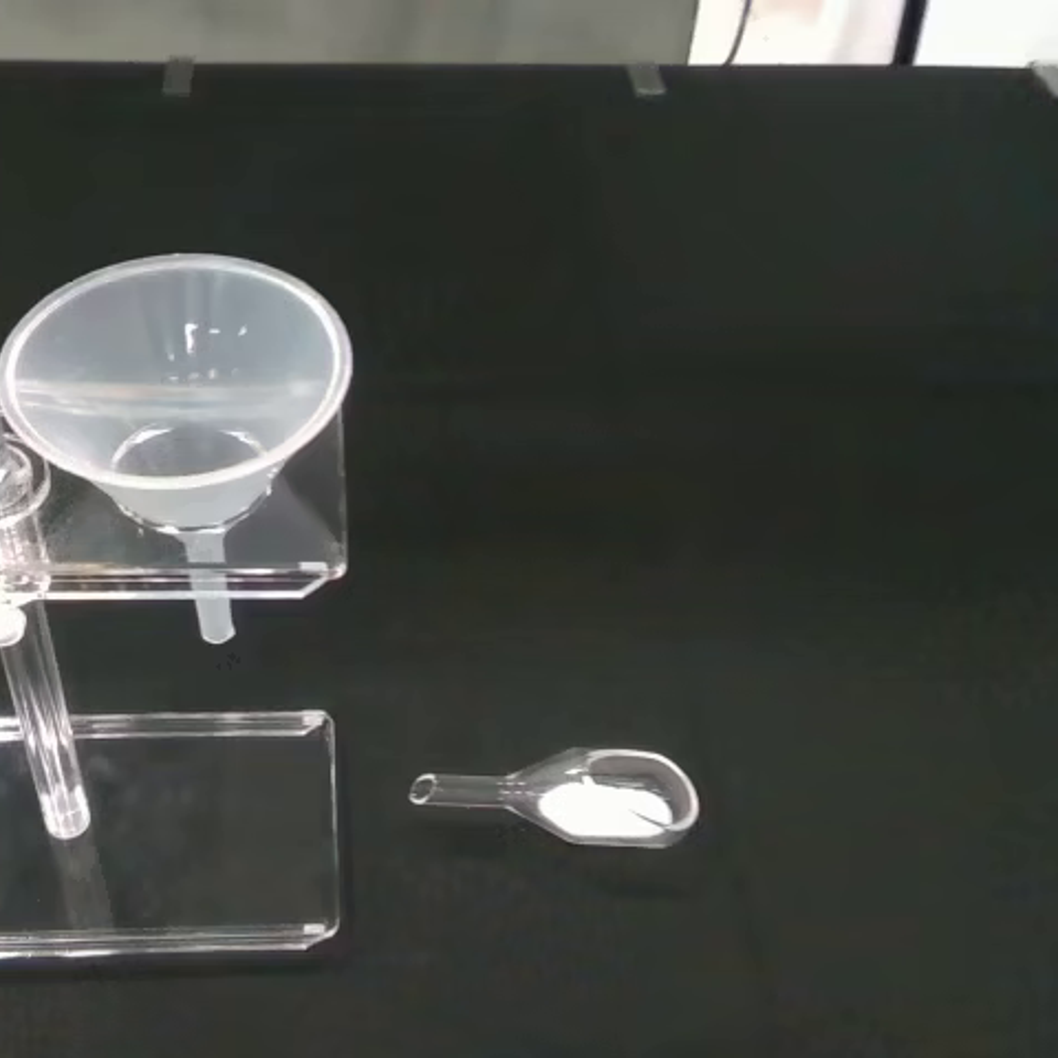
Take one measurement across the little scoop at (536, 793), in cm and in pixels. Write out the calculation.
True span ~ 10.7 cm
Edges: (411, 787), (697, 801)
Span in pixels = sqrt((697 - 411)**2 + (801 - 787)**2) = 286 px
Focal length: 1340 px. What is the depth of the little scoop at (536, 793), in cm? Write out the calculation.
Distance = focal length * true span / span in pixels = 1340 * 10.7 / 286 = 50.1 cm
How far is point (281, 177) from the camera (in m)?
0.812
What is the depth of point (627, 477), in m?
0.642
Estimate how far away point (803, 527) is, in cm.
62.4
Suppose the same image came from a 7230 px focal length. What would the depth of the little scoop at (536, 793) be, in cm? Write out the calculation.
Distance = focal length * true span / span in pixels = 7230 * 10.7 / 286 = 270.5 cm
